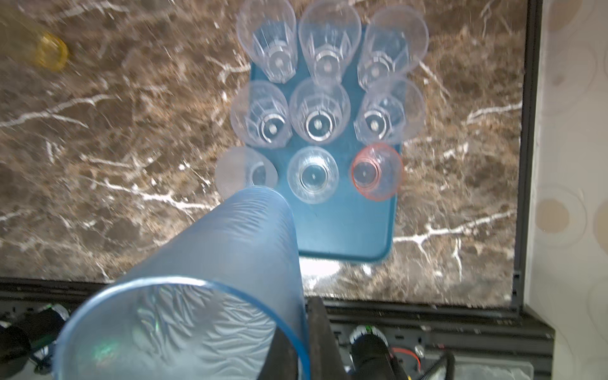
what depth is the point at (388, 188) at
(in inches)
Around 15 inches.
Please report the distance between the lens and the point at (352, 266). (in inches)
Maybe 15 inches.
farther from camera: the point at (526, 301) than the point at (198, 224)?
yes
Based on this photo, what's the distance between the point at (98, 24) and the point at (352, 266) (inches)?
Approximately 25 inches.
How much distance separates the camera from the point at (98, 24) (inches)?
That's 16 inches.
